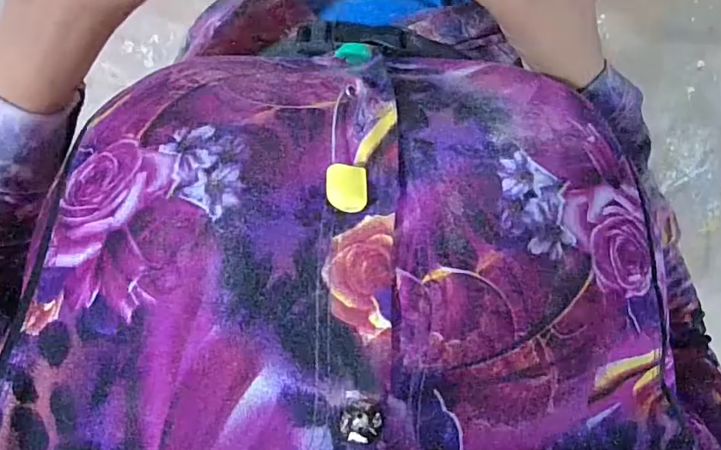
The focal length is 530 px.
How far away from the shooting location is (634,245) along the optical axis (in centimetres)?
17.7

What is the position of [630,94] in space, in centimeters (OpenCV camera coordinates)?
(15.5, -7.0, 26.7)

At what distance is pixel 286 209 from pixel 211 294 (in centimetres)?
3.4

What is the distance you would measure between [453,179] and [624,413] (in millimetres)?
104

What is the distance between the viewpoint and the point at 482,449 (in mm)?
147

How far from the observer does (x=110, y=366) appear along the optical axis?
0.14 m

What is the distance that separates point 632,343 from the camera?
168 millimetres

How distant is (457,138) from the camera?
0.572 feet

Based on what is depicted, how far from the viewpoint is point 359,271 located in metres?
0.15

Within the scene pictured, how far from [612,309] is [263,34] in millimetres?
211

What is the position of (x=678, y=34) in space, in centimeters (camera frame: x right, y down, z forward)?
(85.2, -46.8, 114.1)

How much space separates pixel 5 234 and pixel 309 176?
0.537 feet

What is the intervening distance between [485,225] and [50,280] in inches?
5.65

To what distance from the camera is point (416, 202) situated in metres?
0.17

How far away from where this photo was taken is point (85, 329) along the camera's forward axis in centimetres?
14.4

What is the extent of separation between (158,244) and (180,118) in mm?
48

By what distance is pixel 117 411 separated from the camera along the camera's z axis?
0.14 metres

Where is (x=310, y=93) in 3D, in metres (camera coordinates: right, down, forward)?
(-0.017, -0.047, 0.185)
